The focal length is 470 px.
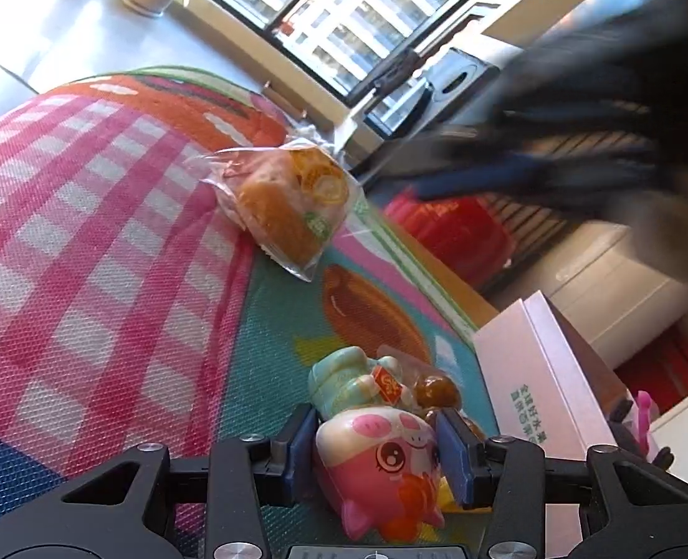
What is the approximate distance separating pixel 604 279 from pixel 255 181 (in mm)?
912

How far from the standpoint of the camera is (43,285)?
0.117 metres

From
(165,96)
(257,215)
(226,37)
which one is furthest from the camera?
(226,37)

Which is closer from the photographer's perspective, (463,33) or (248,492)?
(248,492)

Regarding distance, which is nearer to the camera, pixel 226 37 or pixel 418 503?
pixel 418 503

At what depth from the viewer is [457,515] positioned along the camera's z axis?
191 mm

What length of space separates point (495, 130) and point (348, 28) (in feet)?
8.796

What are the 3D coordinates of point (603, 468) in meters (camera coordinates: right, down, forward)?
(0.052, 0.038, 0.077)

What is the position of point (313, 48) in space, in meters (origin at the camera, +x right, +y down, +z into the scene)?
(-0.191, -1.347, 2.491)

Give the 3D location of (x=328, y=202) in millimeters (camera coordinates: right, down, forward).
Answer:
(-8, -38, 230)

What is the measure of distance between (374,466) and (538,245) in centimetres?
106.3

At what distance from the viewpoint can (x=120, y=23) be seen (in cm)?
164.0

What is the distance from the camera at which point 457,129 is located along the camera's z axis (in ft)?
0.456

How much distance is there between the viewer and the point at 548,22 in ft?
5.340

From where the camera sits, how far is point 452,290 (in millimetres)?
420

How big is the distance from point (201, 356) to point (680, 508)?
139mm

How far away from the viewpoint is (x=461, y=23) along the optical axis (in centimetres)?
210.4

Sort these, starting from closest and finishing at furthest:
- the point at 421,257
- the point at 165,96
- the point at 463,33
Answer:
1. the point at 165,96
2. the point at 421,257
3. the point at 463,33

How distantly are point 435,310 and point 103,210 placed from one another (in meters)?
0.245

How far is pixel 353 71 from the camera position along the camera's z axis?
257.1 centimetres

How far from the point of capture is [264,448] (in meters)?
0.104

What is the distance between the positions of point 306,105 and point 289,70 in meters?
0.230

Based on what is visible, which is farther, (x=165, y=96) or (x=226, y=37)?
(x=226, y=37)
